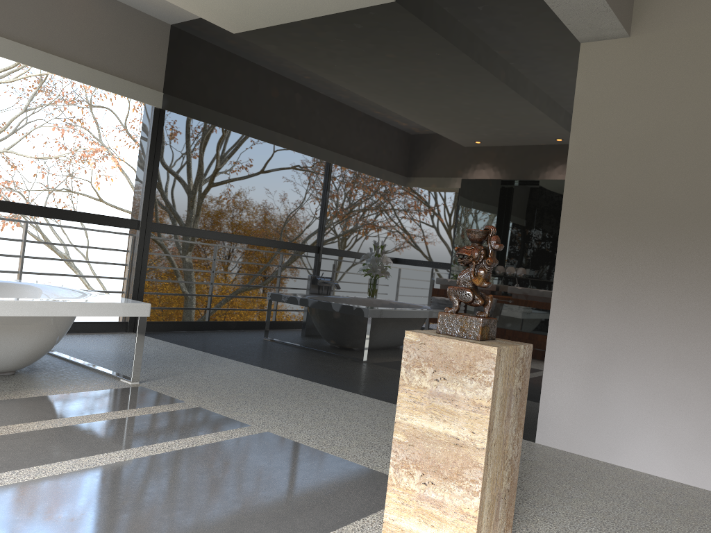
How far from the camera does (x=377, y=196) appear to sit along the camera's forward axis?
433 centimetres

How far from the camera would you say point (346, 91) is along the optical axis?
4572 mm

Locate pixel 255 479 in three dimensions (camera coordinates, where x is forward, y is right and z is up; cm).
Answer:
(244, -39, -87)

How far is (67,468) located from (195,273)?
10.5 feet

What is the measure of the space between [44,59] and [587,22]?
13.7ft

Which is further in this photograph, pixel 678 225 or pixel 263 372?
pixel 263 372

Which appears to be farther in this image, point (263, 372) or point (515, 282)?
point (263, 372)

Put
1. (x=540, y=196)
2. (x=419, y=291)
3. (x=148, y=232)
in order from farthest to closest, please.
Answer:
1. (x=148, y=232)
2. (x=419, y=291)
3. (x=540, y=196)

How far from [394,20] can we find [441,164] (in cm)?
115

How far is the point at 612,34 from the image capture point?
3.37 metres

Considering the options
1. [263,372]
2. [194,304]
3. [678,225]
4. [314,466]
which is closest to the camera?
[314,466]

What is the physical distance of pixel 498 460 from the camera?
1.91 meters

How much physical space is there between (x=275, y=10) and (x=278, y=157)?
1122 millimetres

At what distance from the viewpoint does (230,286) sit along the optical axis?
17.0ft

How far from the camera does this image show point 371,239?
14.2ft

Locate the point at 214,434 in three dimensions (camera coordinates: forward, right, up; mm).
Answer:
(2971, -682, -842)

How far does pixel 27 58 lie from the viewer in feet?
16.2

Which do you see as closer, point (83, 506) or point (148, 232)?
point (83, 506)

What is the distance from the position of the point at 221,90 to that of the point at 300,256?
1802 millimetres

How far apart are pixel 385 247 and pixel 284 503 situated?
7.50 ft

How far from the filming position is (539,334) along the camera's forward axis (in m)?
3.56

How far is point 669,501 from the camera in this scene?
109 inches

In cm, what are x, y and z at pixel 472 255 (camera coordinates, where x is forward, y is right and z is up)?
(203, 39, 2)
